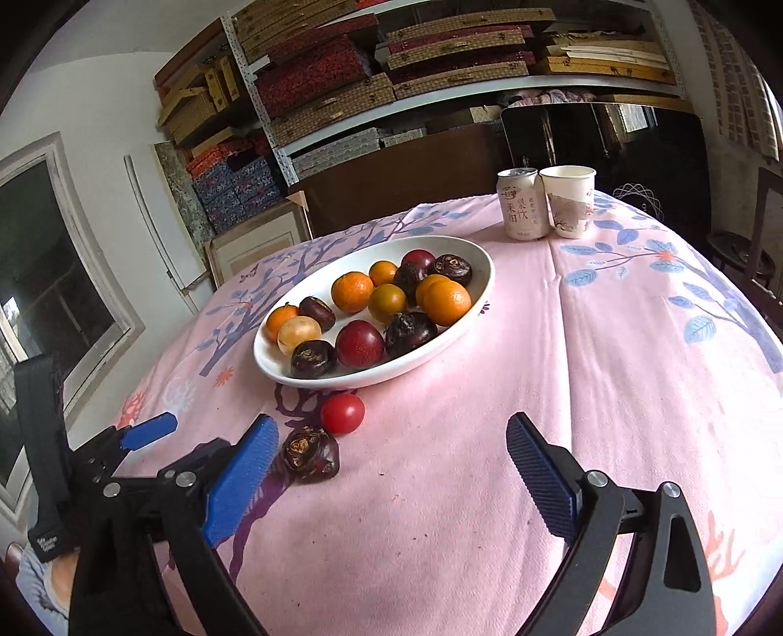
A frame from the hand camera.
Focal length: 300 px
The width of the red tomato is 0.033 metres.
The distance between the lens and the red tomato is 0.200 metres.
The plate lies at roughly 0.249 metres from the camera.
